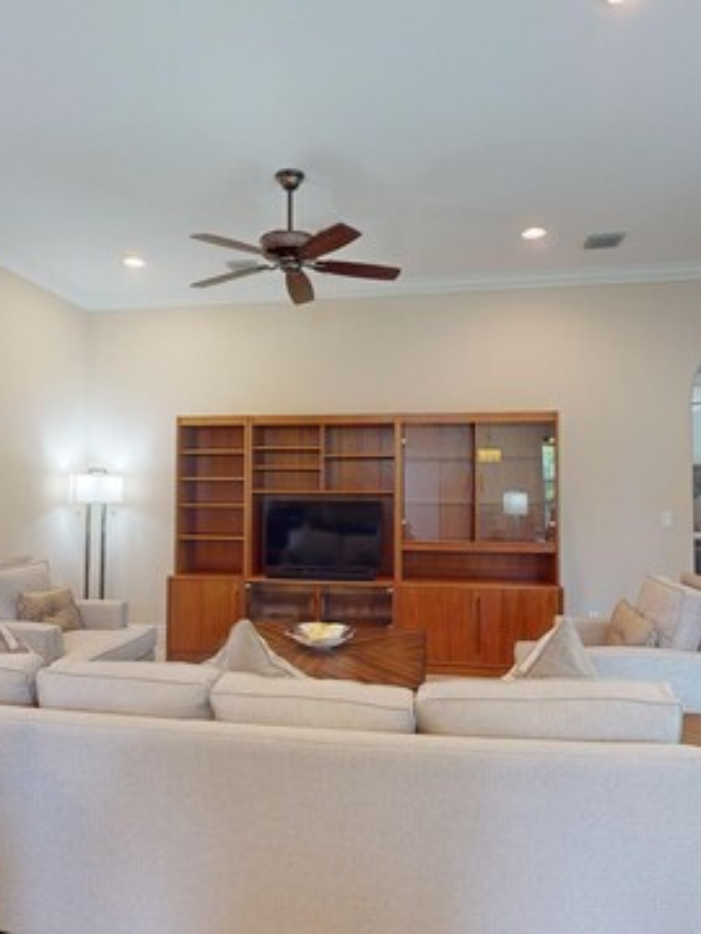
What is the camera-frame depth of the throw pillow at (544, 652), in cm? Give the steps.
Edges: (502, 676), (595, 676)
Actual span across the line of sight: about 33.3 cm
Span in pixels = 595 - 502 = 93 px
Focal length: about 650 px
Depth = focal length * actual span / span in pixels = 650 * 33.3 / 93 = 232.7 cm
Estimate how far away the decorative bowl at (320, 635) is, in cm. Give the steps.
Edges: (287, 633), (352, 637)
Actual span across the line of sight: about 38.7 cm
Span in pixels = sqrt((352 - 287)^2 + (637 - 633)^2) = 65 px
Depth = focal length * actual span / span in pixels = 650 * 38.7 / 65 = 387.0 cm
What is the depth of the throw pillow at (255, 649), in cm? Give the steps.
Edges: (205, 661), (307, 676)
Actual span across the line of sight: about 34.7 cm
Span in pixels = sqrt((307 - 205)^2 + (676 - 661)^2) = 103 px
Depth = focal length * actual span / span in pixels = 650 * 34.7 / 103 = 219.0 cm
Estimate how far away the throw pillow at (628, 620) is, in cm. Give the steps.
Edges: (606, 632), (657, 632)
Actual span across the line of sight: about 27.9 cm
Span in pixels = 657 - 606 = 51 px
Depth = focal length * actual span / span in pixels = 650 * 27.9 / 51 = 355.6 cm
